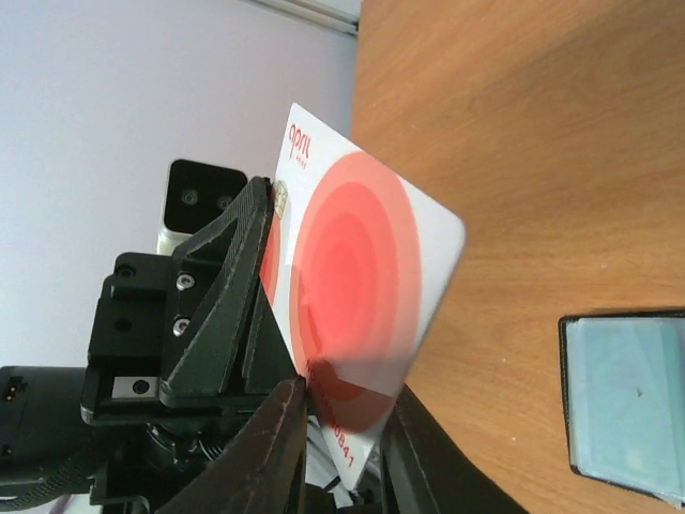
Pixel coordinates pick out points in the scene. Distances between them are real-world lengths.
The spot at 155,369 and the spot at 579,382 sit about 26 centimeters from each other.
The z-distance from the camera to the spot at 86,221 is 62 centimeters.
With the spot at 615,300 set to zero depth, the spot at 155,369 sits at -10 centimeters.
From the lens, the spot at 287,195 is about 12 centimeters away.
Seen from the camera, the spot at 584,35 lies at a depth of 32 centimeters.
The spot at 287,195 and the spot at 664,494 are 26 centimeters apart.
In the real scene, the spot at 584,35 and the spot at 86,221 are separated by 65 centimeters, point to point.
